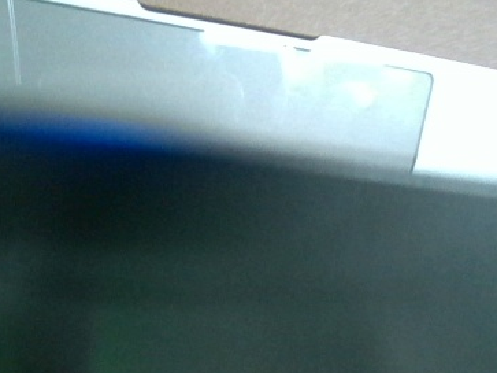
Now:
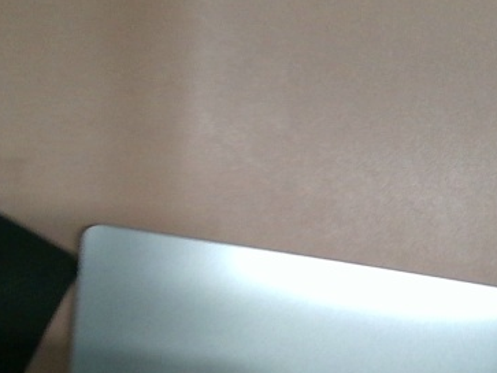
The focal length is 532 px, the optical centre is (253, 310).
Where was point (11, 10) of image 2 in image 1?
out of view
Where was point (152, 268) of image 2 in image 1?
out of view
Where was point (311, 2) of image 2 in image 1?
out of view
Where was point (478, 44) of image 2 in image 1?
out of view
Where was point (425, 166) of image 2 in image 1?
out of view
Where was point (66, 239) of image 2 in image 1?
out of view
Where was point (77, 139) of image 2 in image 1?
out of view
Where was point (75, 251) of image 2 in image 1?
out of view
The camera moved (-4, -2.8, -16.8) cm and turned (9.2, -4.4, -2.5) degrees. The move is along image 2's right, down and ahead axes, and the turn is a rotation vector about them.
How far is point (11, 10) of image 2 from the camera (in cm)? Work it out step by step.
In image 1: out of view, so can't triangulate
Depth ≈ 29.5 cm
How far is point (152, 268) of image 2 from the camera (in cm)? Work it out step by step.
In image 1: out of view, so can't triangulate
Depth ≈ 32.4 cm
